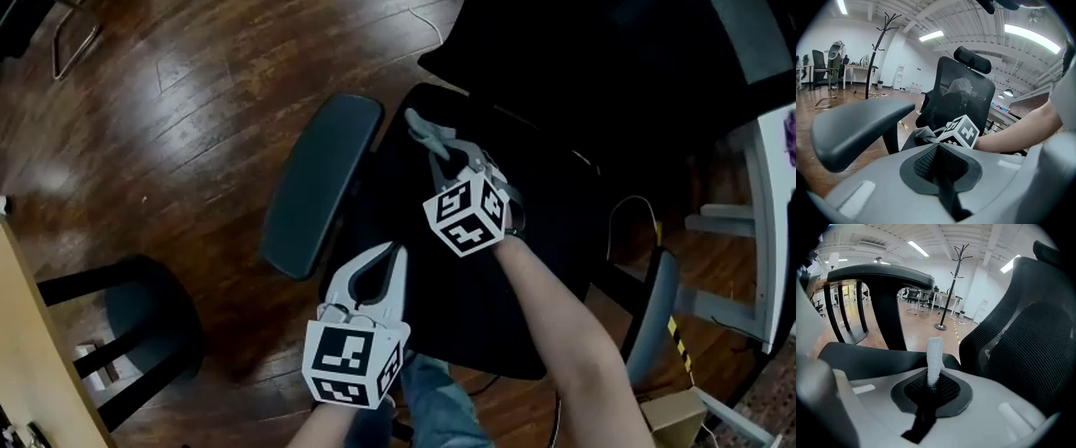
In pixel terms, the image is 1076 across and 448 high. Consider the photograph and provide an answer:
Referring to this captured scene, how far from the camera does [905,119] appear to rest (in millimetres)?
1171

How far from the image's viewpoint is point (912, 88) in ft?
11.531

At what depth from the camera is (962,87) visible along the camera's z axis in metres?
0.431

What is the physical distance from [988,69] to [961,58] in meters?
0.265

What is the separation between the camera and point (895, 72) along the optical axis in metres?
2.536

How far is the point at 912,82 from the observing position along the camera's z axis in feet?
11.032

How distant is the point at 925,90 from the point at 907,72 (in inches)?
62.78

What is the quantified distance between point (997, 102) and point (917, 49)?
259.63 inches

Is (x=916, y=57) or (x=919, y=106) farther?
(x=916, y=57)

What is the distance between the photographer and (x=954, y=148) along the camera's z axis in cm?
8.9

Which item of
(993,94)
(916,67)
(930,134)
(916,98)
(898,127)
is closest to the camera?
(930,134)

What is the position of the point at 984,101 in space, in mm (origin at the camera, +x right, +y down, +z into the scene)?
(370, -82, 443)

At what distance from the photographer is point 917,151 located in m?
0.082

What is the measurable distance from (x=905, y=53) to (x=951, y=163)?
388.3 centimetres

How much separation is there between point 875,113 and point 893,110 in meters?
0.031

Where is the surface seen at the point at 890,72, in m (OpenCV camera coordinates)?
(-1.992, -1.734, 2.388)

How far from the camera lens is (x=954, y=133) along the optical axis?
0.130 m

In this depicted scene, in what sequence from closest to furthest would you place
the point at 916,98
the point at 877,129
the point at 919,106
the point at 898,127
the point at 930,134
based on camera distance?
the point at 877,129 → the point at 930,134 → the point at 898,127 → the point at 919,106 → the point at 916,98

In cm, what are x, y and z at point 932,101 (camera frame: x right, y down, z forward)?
(-2.3, -5.9, 38.7)

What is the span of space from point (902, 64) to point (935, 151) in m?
3.686

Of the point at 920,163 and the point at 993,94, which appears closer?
the point at 920,163

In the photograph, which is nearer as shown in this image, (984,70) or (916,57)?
(984,70)

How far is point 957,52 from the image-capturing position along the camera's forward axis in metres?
0.433
